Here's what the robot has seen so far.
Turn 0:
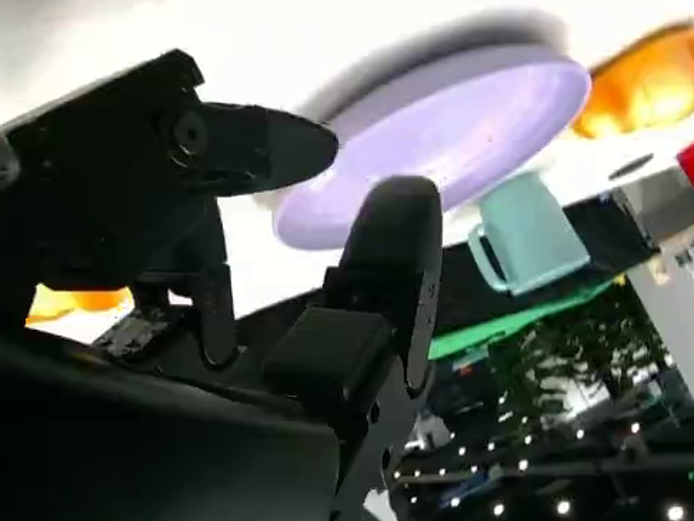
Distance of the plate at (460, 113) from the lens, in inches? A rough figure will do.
13
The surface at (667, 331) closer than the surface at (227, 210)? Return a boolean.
False
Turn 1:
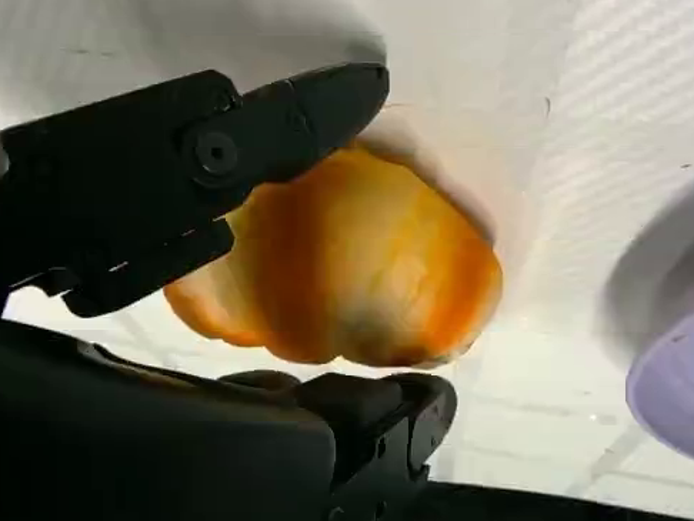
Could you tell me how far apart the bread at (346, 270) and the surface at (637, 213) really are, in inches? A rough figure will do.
3
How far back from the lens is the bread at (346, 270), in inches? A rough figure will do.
5
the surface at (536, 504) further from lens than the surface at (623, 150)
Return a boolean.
True
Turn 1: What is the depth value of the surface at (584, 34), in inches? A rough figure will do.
4
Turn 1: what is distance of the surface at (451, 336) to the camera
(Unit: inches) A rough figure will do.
6
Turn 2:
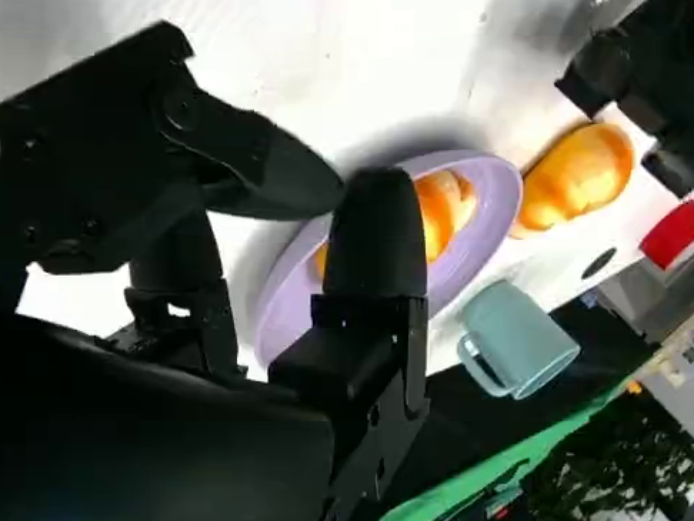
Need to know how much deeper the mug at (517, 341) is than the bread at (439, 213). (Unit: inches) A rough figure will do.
9
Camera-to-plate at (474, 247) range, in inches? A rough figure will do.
16
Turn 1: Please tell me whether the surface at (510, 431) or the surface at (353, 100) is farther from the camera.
surface at (510, 431)
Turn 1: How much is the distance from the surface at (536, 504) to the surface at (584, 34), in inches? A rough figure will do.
27
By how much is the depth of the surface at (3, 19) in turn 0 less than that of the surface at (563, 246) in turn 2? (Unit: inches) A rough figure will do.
17
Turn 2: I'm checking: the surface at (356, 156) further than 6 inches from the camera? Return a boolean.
True
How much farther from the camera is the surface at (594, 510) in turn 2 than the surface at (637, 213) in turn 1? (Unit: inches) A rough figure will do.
148
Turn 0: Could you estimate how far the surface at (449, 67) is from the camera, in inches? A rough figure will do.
10
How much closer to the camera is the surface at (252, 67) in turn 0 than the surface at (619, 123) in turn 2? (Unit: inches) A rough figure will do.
8
